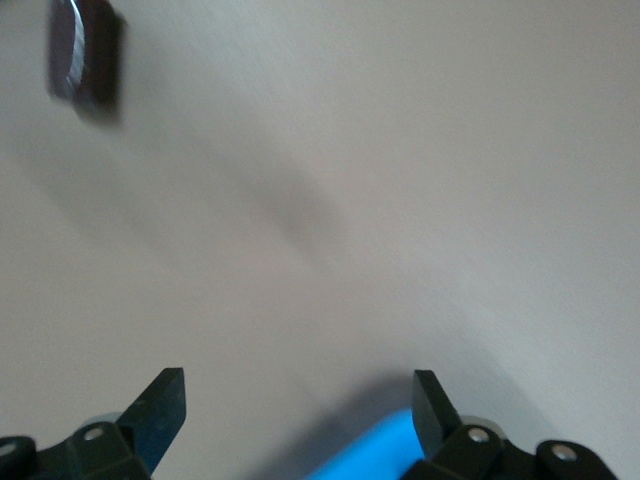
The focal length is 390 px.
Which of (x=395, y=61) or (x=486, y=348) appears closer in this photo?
(x=395, y=61)

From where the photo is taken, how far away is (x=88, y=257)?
10.25 inches

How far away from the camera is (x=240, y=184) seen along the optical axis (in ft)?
0.82

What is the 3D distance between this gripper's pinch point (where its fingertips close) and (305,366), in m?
0.11

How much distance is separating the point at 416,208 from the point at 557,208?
0.09 m

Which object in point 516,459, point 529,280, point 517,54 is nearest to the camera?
point 516,459

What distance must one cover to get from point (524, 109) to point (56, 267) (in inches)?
12.74

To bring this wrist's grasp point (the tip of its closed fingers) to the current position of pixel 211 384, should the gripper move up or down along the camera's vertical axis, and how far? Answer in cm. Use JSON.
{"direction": "down", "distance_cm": 3.7}

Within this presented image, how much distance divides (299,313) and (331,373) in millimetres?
49

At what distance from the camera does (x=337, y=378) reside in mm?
271

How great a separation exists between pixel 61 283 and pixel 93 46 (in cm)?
15.5

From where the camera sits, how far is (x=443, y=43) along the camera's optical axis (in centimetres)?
23.4

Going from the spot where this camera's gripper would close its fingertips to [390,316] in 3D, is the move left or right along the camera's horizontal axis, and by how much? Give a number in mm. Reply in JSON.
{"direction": "right", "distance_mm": 56}

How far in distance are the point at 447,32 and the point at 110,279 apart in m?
0.27

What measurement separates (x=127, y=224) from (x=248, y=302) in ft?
0.31

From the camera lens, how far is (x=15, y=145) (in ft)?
0.82

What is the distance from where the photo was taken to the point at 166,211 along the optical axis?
0.25 meters

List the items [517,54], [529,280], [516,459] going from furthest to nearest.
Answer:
[529,280] > [517,54] > [516,459]

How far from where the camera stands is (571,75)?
9.26 inches

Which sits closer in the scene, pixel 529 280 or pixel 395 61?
pixel 395 61

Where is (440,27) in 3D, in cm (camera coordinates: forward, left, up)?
(23.2, -7.1, 13.1)

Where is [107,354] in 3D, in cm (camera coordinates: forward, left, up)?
(27.2, 15.2, -7.8)

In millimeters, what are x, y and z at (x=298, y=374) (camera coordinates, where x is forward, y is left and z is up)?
(272, 17, -91)

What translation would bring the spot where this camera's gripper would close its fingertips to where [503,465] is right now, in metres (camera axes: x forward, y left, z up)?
(-0.067, -0.056, 0.006)

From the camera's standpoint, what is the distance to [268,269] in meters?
0.26

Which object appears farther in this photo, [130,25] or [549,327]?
[549,327]

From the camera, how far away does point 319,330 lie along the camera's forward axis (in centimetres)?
26.6
